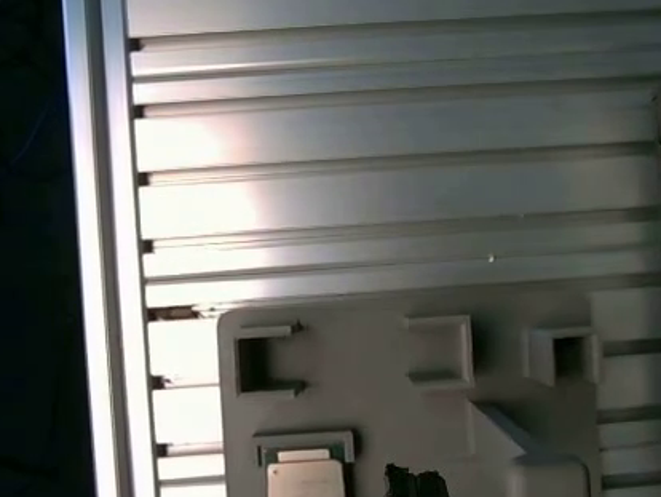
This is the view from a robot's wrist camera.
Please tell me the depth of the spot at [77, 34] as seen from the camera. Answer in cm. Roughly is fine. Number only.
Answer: 39
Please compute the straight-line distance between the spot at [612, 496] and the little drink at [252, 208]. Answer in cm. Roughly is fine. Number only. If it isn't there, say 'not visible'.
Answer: not visible
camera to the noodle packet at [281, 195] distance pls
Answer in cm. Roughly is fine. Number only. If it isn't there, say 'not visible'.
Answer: not visible
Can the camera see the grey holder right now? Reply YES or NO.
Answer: YES
